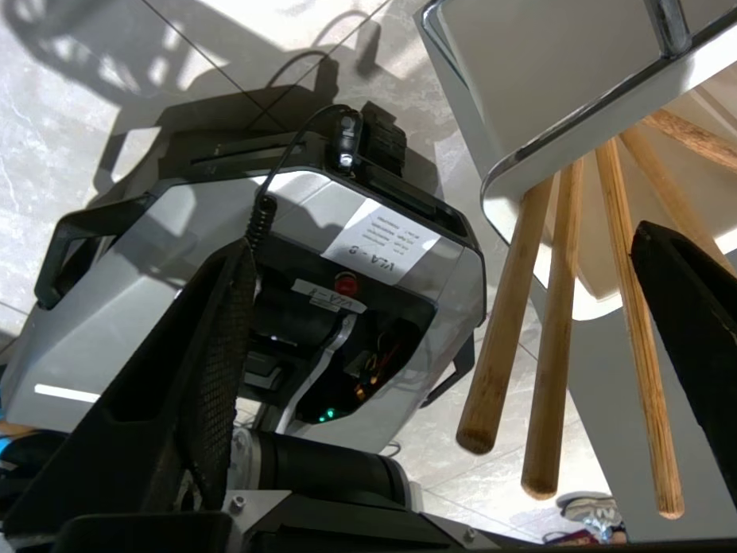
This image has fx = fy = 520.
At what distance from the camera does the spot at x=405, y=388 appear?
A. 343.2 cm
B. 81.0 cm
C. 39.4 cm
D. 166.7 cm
B
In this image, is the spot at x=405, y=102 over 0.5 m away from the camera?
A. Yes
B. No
A
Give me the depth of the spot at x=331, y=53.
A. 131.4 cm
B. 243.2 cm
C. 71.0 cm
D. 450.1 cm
C
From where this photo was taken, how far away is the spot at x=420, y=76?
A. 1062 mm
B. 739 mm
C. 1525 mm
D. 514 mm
B
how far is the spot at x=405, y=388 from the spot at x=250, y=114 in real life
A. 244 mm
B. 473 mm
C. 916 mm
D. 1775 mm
B
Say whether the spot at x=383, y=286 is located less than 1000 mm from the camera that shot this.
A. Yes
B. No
A
